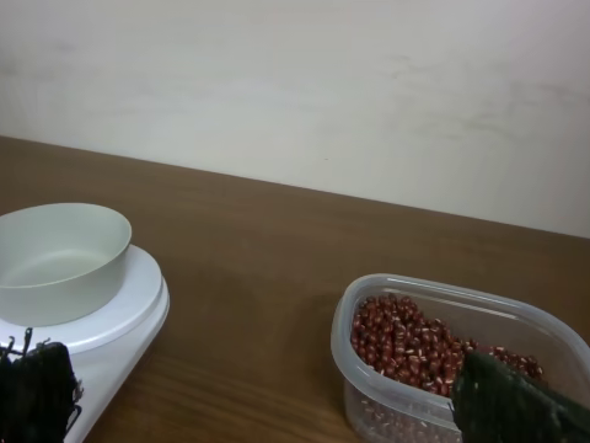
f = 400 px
The tub seen at (459, 293) is located 9.8 inches from the end effector's fingertips.
Right now, the bowl seen at (39, 261) is 12.7 inches from the gripper tips.
Compared with the fingertips, the scale seen at (112, 339) sits off to the side by 4.6 inches to the left.
Right now, the beans seen at (420, 345) are 8.2 inches from the gripper tips.
Ignoring sideways offset, the scale seen at (112, 339) is ahead of the fingertips along the gripper's pointing direction by 6.2 inches.
